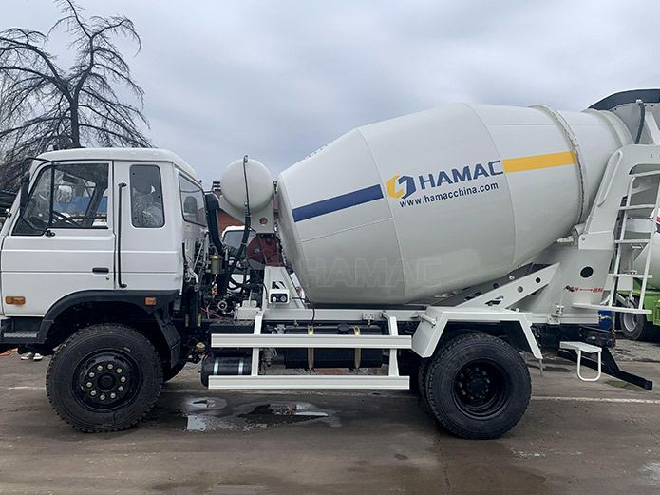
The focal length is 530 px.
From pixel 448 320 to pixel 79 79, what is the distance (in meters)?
9.60

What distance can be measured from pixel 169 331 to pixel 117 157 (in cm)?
180

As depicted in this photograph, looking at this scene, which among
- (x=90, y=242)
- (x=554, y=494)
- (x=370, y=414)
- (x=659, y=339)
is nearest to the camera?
(x=554, y=494)

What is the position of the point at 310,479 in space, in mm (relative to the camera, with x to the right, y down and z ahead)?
(-162, 1893, 4345)

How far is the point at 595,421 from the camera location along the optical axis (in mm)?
5927

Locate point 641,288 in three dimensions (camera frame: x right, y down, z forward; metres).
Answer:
(3.40, 0.45, 5.72)

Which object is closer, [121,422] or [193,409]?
[121,422]

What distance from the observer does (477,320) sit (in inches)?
208

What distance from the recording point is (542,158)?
216 inches

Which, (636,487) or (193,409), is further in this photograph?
(193,409)

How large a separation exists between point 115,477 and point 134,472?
148 millimetres

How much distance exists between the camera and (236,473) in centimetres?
443

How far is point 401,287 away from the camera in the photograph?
18.1ft

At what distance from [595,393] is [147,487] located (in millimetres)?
5825

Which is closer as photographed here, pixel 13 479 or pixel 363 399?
pixel 13 479

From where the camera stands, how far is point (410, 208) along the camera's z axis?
5.24 metres

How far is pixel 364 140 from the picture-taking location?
544cm

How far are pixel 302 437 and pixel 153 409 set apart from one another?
1947 mm

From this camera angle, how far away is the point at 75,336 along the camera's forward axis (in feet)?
16.9

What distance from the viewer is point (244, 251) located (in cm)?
599

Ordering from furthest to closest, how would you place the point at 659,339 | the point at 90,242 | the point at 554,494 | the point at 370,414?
the point at 659,339 → the point at 370,414 → the point at 90,242 → the point at 554,494

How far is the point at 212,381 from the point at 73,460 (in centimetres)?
132

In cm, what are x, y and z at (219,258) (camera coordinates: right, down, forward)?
(-122, 13, 594)
